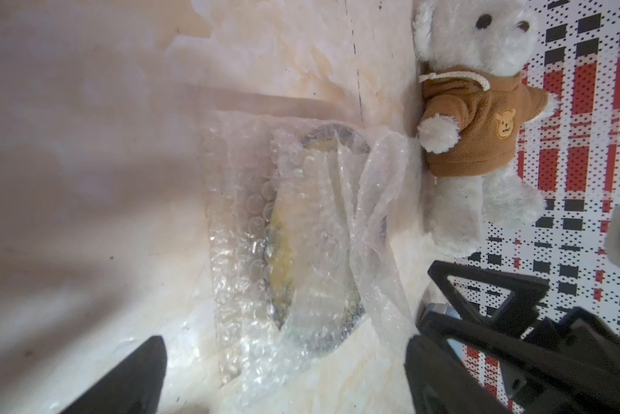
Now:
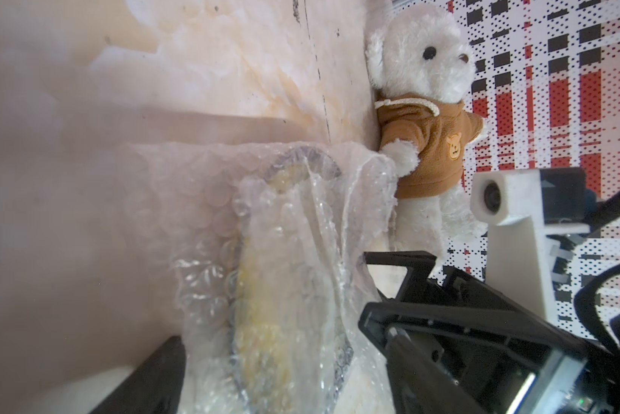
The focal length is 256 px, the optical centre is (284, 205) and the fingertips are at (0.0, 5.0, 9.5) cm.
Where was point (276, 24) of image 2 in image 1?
[312, 4]
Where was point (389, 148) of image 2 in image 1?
[427, 123]
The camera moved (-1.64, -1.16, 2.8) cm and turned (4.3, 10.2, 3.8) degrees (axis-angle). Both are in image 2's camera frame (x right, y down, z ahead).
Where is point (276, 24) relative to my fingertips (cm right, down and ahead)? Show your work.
Match in image 1: (312, 4)
Lens distortion: small
Without the rotation = (312, 4) rotated by (-4.3, -10.2, -3.8) degrees = (254, 33)
Shift in x = 254 - 276 = -22 px
Pixels from centre = 254 - 284 = -30 px
Depth = (focal length * move right - pixels from centre * move ahead) / shift = (256 * (-1.64) - (-30) * 2.8) / (-22) = (-419.84 - (-84)) / (-22) = -335.84 / (-22) = 15.3 cm
Right of the camera ≈ -0.5 cm
Down from the camera ≈ -10.2 cm
From the fingertips = (right, down, depth) - fingertips = (-0.5, -10.2, 15.3) - (0.0, 5.0, 9.5) = (-0.5, -15.2, 5.8) cm
Is that point where the fingertips would close? no
